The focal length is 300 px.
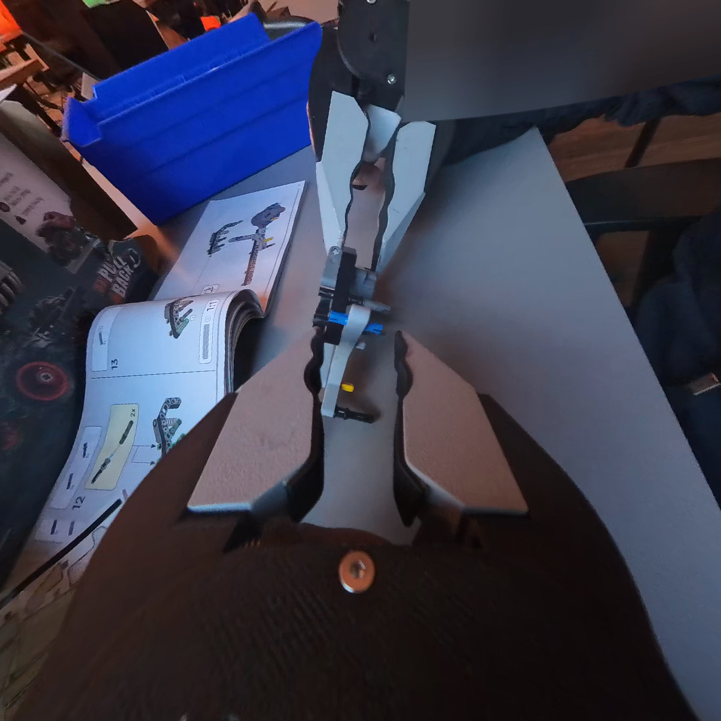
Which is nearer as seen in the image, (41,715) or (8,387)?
(41,715)

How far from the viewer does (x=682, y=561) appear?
122 mm

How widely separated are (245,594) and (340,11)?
0.272 metres

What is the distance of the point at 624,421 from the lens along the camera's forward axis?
0.153 metres

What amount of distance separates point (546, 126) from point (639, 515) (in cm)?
36.5

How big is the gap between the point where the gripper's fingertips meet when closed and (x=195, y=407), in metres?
0.126

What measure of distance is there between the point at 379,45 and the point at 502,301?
0.558 ft

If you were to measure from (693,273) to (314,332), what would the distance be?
0.284 metres

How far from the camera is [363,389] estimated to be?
0.195m

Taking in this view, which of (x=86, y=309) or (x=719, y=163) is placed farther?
(x=719, y=163)

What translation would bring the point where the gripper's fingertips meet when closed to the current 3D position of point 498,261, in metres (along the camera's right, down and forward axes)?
(0.103, -0.059, 0.073)

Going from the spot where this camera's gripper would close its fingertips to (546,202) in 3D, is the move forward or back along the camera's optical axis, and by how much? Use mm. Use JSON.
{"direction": "forward", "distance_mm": 95}

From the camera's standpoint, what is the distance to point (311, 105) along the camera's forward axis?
17.9 cm

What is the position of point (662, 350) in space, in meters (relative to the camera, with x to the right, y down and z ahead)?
(0.223, -0.008, 0.224)

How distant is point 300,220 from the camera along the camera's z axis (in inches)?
12.28

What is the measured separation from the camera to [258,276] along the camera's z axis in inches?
10.76

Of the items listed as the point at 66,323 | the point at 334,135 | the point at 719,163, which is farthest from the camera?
the point at 719,163

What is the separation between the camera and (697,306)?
20.8cm

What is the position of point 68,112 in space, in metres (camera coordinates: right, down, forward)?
(-0.335, -0.285, 0.347)

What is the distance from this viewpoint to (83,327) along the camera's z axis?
23.5 centimetres

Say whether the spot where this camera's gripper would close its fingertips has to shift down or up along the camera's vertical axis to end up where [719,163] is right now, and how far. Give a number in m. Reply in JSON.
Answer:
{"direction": "up", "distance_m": 0.198}

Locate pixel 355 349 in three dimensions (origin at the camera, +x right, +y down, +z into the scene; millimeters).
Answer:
(-3, -8, 212)

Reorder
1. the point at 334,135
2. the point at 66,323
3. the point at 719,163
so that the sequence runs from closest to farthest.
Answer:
the point at 334,135 < the point at 66,323 < the point at 719,163

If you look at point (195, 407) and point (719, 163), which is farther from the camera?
point (719, 163)

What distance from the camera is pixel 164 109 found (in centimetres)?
30.2

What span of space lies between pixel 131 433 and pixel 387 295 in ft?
0.680

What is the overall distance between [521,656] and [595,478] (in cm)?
13.6
